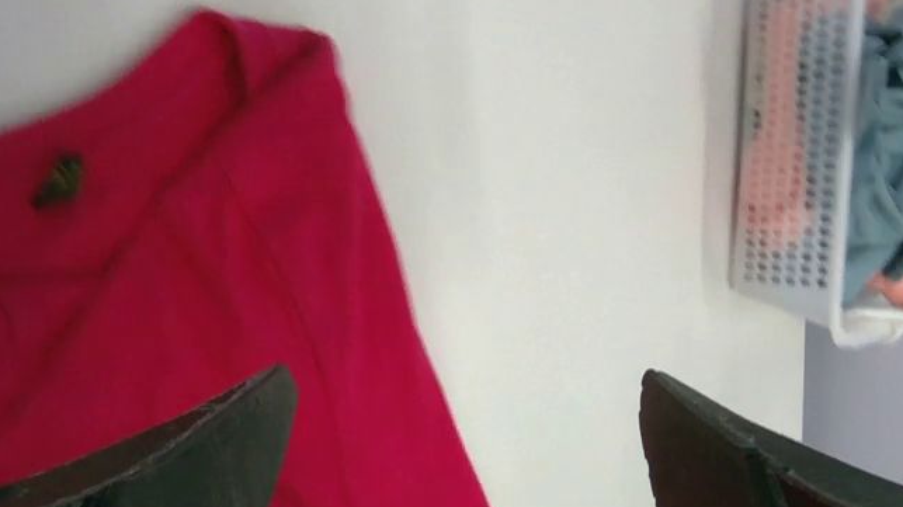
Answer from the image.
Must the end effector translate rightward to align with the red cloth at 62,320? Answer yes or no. No
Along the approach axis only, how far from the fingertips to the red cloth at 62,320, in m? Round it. 0.05m
